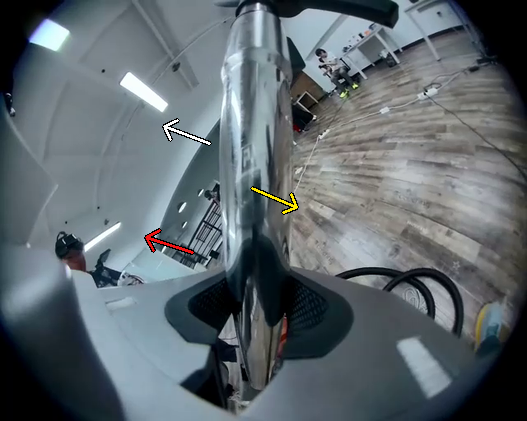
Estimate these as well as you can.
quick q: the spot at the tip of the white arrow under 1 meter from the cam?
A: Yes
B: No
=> B: No
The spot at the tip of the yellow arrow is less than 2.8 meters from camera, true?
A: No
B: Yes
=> B: Yes
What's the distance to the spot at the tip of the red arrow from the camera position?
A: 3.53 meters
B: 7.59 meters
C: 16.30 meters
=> A: 3.53 meters
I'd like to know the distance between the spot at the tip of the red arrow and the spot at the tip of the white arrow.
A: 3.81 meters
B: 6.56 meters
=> A: 3.81 meters
